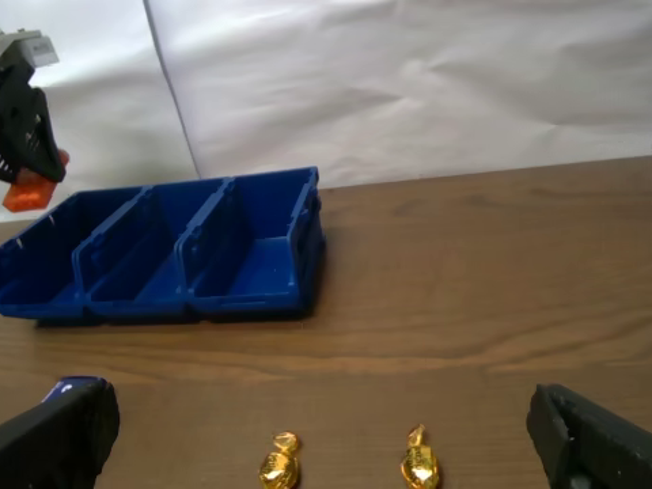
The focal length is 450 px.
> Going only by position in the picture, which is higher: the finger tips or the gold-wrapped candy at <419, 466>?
The finger tips are higher in the picture.
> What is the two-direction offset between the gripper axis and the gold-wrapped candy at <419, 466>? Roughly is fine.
It needs 2 in right and 6 in down.
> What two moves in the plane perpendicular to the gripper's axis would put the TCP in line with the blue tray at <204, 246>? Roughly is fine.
Move the gripper 5 in left and 5 in down.
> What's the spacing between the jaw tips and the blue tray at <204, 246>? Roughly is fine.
About 13 in straight-line.
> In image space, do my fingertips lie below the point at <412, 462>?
No.
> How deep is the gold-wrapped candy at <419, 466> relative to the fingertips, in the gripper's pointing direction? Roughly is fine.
Estimated 3 in.
